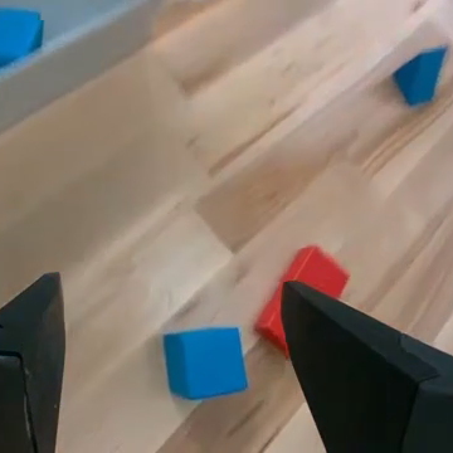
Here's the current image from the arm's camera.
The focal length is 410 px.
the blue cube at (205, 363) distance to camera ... 191 millimetres
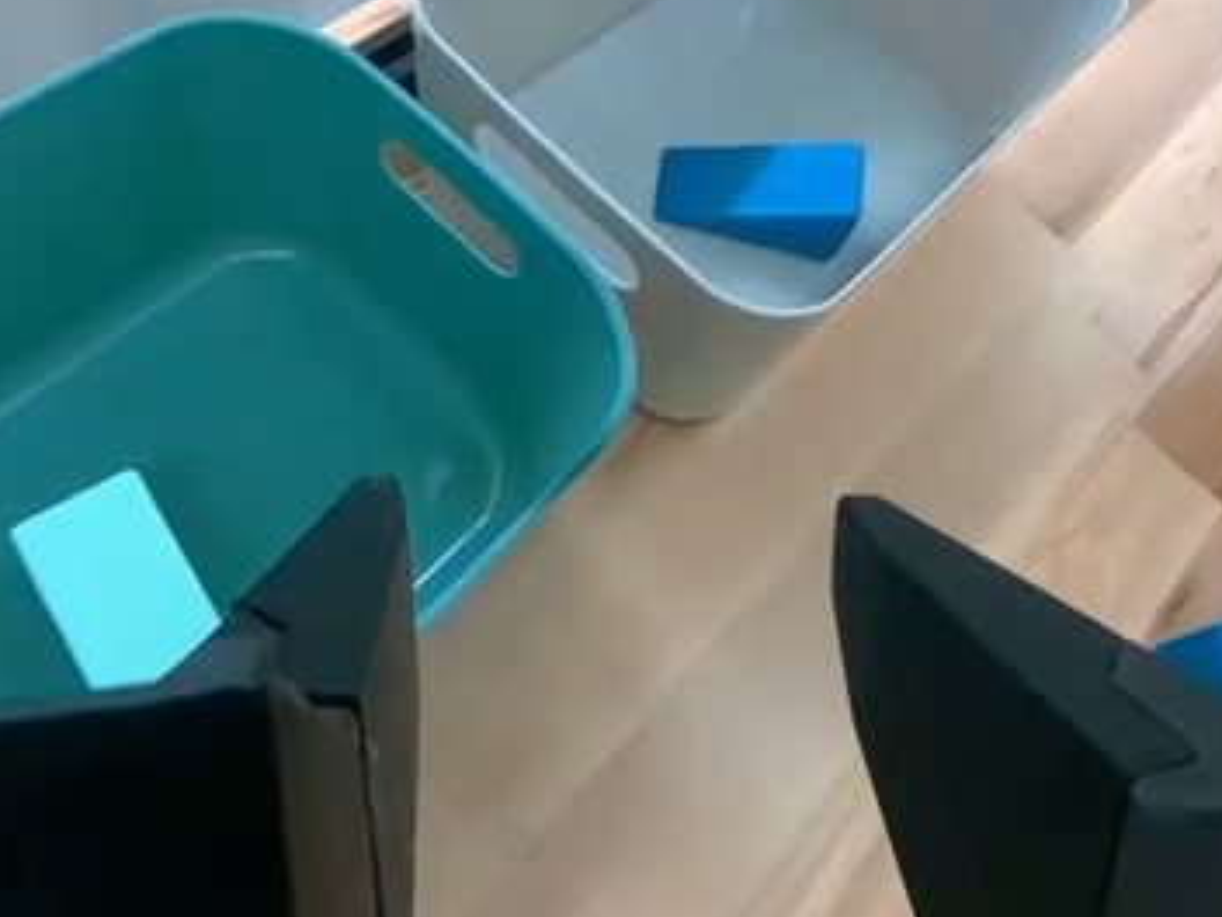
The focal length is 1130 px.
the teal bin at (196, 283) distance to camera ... 315 millimetres
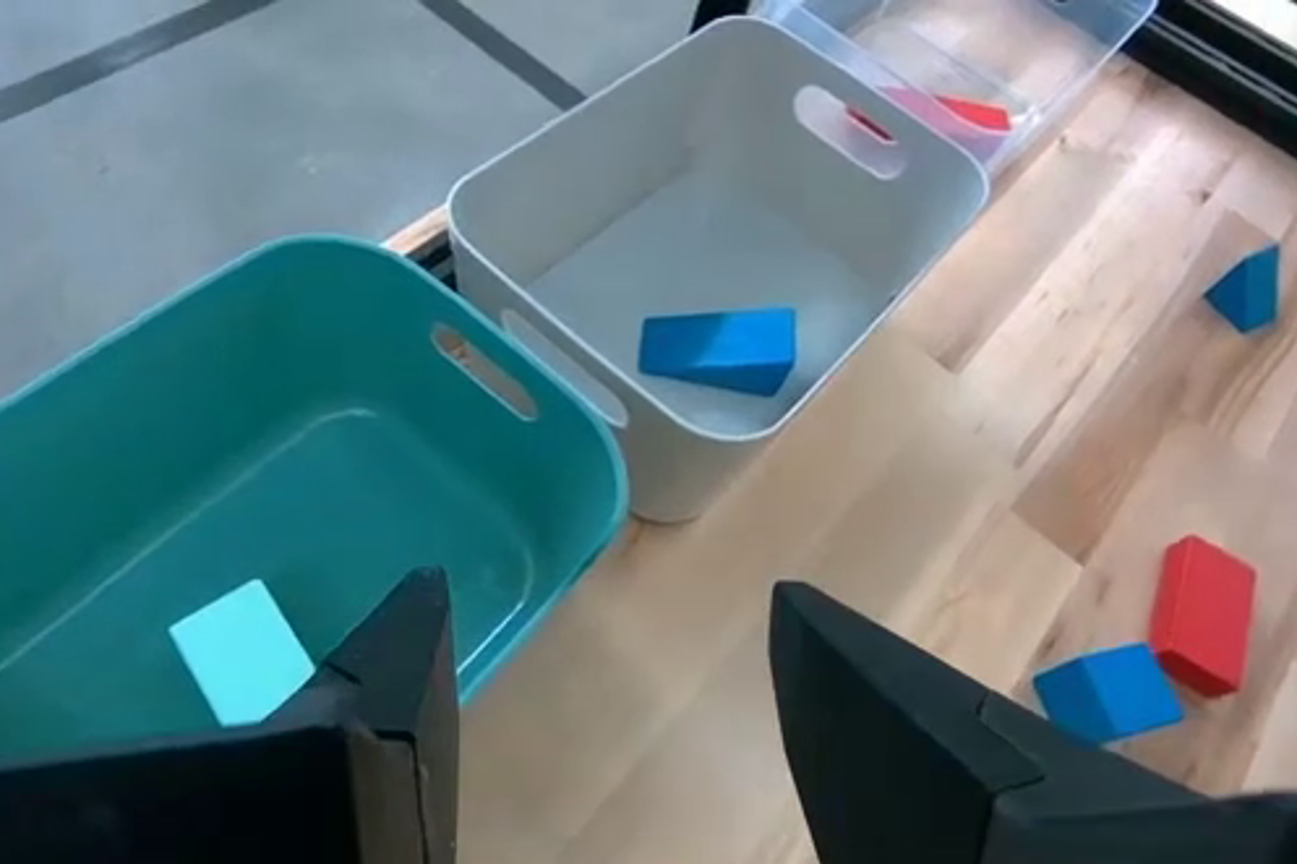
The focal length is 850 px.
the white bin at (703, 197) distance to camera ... 414 millimetres
